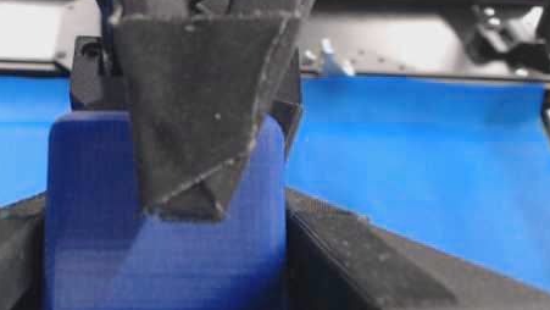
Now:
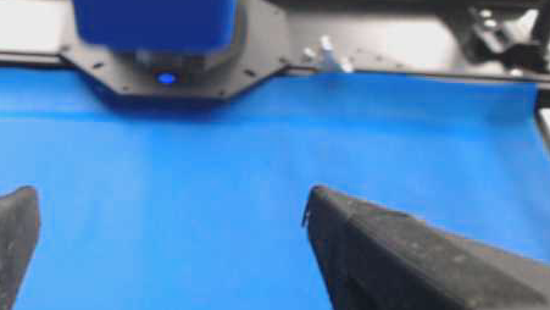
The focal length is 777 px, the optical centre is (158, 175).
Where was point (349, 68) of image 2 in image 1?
[350, 71]
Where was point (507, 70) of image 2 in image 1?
[513, 70]
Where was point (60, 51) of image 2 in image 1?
[56, 59]
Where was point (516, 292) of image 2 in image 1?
on the gripper
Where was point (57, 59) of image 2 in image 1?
[53, 66]
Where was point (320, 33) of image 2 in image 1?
[320, 35]
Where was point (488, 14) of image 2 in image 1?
[492, 12]
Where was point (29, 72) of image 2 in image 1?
[24, 80]
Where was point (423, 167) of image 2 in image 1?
[427, 172]
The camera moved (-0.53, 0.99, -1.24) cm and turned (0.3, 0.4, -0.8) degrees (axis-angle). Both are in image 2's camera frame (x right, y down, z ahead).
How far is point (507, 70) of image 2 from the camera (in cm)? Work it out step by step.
Same point in image 1: (513, 70)
Lens distortion: small
Without the rotation = (513, 70) rotated by (-0.3, -0.4, 0.8) degrees = (508, 79)
Shift in y = 79 - 70 = 9 px, too small to triangulate
Depth by eye ≈ 73.0 cm
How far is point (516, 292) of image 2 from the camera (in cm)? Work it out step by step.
Same point in image 1: it moves with the camera, so can't triangulate
Depth by eye ≈ 9.6 cm
